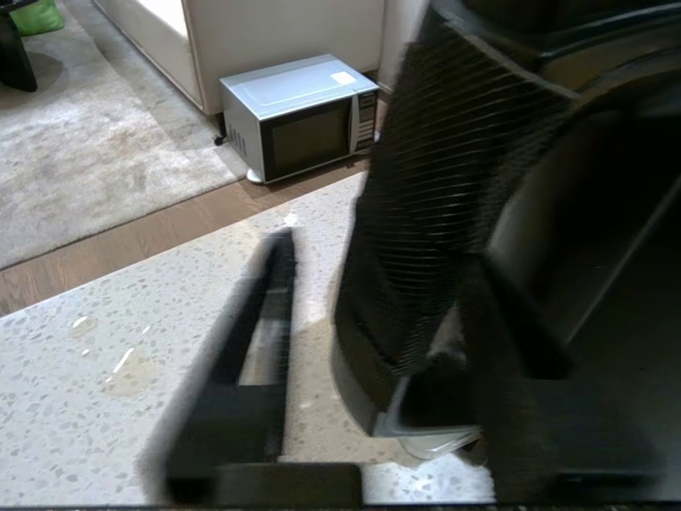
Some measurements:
1. Figure out whether the spot at pixel (113,28) or the spot at pixel (171,199) is nearer the camera.
spot at pixel (171,199)
2. camera to the spot at pixel (302,214) longer than camera to the spot at pixel (326,28)?
Nope.
3. Figure out whether the spot at pixel (104,362) or the spot at pixel (345,111) is nearer the camera.
spot at pixel (104,362)
4. Range to the spot at pixel (120,94), in metres? Digits only.
2.11
